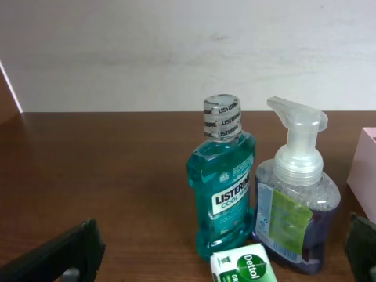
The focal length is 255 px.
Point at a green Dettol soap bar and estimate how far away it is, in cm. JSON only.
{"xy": [245, 266], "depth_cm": 23.6}
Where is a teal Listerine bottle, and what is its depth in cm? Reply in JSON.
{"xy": [222, 188], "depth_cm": 22.5}
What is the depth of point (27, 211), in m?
0.344
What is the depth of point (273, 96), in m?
0.605
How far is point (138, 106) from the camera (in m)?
0.634
